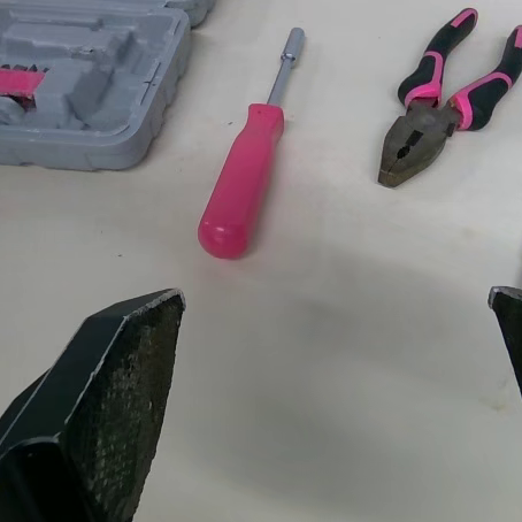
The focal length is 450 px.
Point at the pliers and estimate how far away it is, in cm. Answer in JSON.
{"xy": [415, 140], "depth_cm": 21.6}
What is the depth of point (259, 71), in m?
0.261
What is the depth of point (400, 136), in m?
0.219
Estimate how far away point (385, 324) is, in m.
0.176
